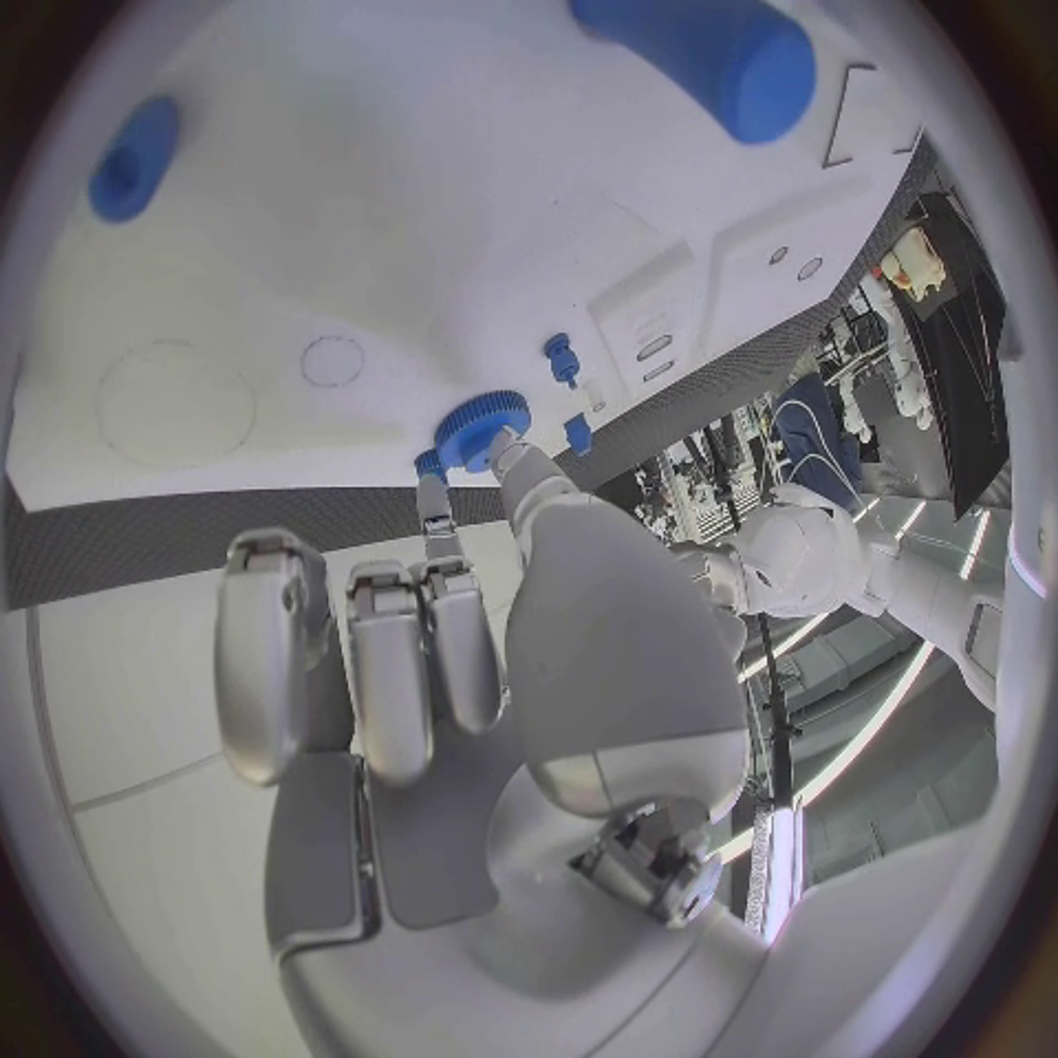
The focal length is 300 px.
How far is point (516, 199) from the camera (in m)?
0.063
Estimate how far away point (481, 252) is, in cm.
7.7
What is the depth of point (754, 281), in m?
0.117
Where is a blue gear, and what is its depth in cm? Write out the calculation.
Position in the image: (463, 435)
Edges: (442, 464), (516, 395)
Span in the image = sqrt((516 - 442)**2 + (464 - 395)**2) = 101 px
True span ~ 5.5 cm
Depth = focal length * true span / span in the image = 300 * 5.5 / 101 = 16.3 cm
